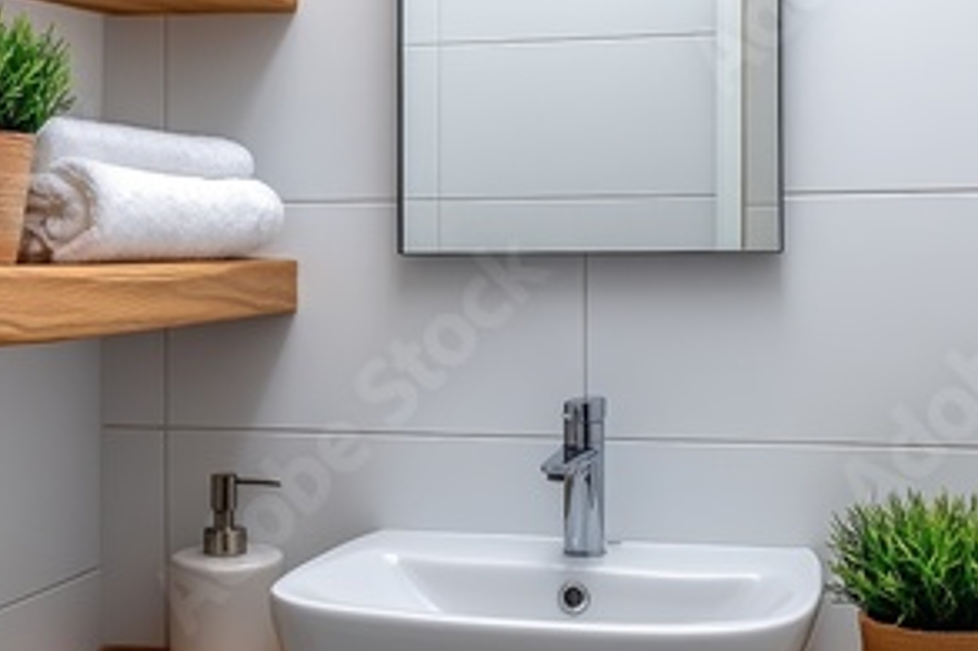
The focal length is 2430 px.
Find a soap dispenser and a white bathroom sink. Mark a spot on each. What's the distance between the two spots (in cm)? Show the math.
Soap dispenser: at (225, 599), depth ≈ 200.5 cm
White bathroom sink: at (545, 645), depth ≈ 168.1 cm
Difference in the image plane ≈ 24.4 cm
Depth difference = 200.5 - 168.1 = 32.4 cm
Total distance = sqrt(difference in the image plane^2 + depth difference^2) = sqrt(24.4^2 + 32.4^2) = 40.6 cm
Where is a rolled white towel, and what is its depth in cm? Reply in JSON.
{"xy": [145, 215], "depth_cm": 182.3}
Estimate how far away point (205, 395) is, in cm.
213.3
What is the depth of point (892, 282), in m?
1.957
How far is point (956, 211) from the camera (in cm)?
193.9
